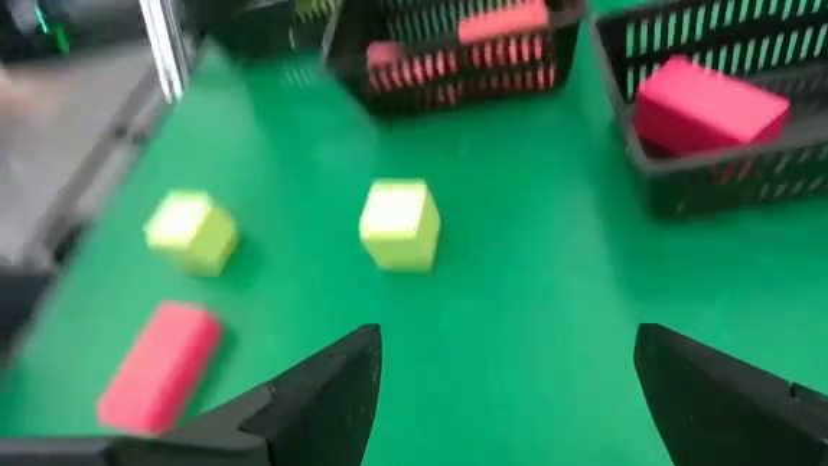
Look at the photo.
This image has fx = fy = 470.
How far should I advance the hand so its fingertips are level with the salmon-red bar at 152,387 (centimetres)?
Close to 7.9 centimetres.
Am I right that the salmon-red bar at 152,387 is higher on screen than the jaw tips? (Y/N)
N.
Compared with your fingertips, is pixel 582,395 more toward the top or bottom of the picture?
Pixel 582,395 is closer to the bottom edge than the fingertips.
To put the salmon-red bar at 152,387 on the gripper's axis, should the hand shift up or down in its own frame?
You'd move down.
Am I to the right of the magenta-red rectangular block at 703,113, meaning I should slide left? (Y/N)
N
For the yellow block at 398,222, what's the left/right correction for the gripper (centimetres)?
4.0 centimetres to the left, roughly.
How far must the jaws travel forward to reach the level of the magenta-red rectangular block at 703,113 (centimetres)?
11.9 centimetres forward.
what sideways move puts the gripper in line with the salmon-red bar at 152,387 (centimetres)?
Looks like 15.1 centimetres to the left.
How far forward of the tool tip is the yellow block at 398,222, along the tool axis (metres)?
Approximately 0.110 metres.
